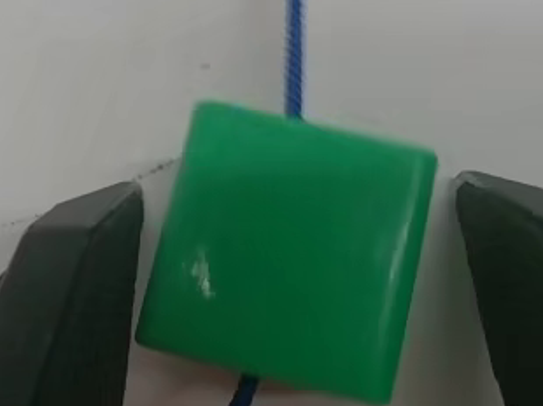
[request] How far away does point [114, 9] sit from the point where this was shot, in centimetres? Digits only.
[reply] 11.3
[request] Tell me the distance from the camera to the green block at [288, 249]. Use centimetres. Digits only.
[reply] 8.3
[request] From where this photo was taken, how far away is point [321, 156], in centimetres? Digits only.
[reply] 8.6
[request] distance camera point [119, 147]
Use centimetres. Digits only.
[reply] 11.0
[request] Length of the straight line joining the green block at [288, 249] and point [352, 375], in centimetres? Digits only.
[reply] 1.7
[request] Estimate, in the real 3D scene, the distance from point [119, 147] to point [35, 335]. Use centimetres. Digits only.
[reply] 5.3
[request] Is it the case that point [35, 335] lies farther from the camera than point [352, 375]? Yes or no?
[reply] No.
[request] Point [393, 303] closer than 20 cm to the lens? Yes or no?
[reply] Yes.
